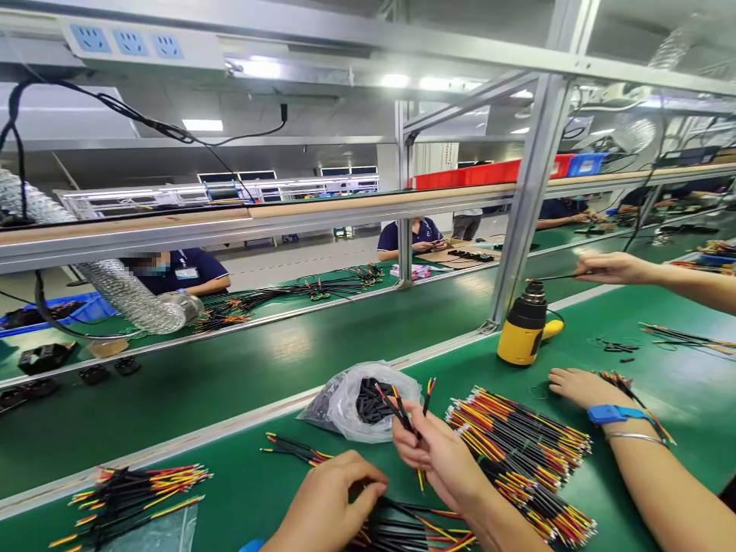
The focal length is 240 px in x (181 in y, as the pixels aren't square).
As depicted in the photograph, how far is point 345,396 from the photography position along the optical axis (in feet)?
1.371

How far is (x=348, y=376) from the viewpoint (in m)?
0.437

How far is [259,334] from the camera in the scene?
2.765 ft

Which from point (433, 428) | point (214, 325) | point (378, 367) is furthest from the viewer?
point (214, 325)

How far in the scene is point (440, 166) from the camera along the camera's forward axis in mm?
4681

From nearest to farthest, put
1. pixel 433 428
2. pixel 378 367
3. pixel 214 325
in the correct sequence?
pixel 433 428 → pixel 378 367 → pixel 214 325

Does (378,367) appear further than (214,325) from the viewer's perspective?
No

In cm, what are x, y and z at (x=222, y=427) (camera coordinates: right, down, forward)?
(-28.3, 38.9, 44.5)

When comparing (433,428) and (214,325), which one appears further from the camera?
(214,325)

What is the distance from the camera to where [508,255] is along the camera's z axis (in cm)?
62.4

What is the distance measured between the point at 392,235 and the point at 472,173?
2.678 ft

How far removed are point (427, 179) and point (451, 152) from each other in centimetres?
427.0

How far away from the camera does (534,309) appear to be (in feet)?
1.719

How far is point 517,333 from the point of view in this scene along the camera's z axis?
55.0cm

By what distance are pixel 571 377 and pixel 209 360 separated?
92.6cm

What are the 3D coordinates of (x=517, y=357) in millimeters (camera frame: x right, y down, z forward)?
(333, 246, 579)

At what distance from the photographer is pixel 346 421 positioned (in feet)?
1.315

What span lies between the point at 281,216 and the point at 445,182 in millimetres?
592

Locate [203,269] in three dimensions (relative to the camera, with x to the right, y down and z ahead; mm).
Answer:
(-833, -45, 1166)

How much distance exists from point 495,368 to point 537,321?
0.655ft

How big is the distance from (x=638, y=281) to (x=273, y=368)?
2.955 ft

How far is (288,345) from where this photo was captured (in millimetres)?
799
